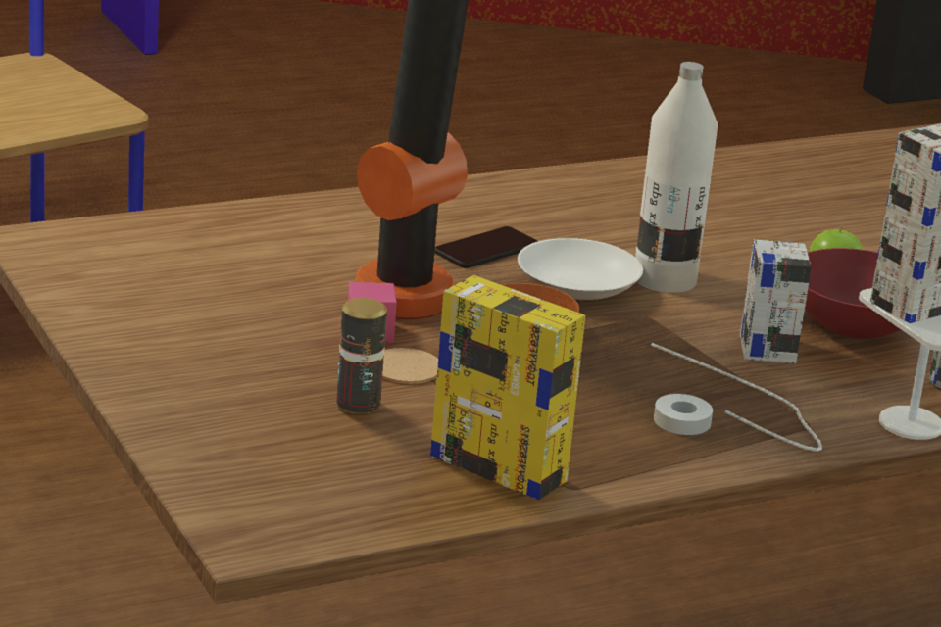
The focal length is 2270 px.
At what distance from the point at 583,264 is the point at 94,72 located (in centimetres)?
286.8

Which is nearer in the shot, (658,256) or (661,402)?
(661,402)

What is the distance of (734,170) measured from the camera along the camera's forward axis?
11.574ft

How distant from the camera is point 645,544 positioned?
3.848 m

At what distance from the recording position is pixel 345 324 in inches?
104.77

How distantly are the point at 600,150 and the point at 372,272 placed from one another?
257.9cm

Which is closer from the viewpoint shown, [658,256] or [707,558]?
[658,256]

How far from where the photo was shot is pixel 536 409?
251.3 centimetres

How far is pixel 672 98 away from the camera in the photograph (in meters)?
3.008

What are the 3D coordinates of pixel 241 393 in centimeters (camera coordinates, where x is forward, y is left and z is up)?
(273.2, 27.5, -9.6)

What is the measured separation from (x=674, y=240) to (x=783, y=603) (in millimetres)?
897

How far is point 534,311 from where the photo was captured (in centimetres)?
250.6

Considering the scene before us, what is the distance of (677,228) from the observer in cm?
305.5

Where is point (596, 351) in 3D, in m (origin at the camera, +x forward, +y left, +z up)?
(2.911, -0.161, -0.048)

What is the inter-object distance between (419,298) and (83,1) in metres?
3.533

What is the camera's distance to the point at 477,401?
2.559m

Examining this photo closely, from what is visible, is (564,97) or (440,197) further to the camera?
(564,97)
